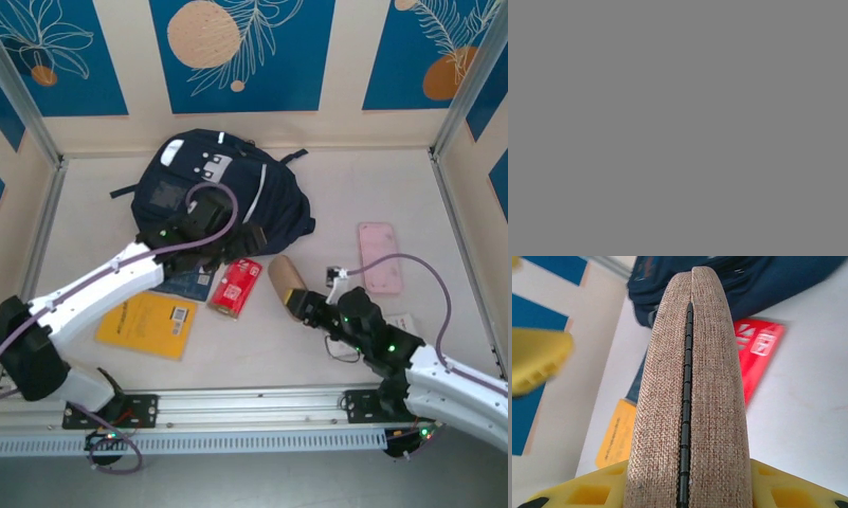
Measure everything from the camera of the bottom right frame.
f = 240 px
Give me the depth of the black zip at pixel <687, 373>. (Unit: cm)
7.3 centimetres
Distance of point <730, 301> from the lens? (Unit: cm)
26.9 centimetres
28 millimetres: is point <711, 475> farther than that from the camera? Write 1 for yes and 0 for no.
1
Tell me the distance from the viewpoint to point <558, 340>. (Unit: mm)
204 millimetres
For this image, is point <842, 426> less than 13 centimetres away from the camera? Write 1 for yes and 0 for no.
0
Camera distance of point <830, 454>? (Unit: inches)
6.8 inches
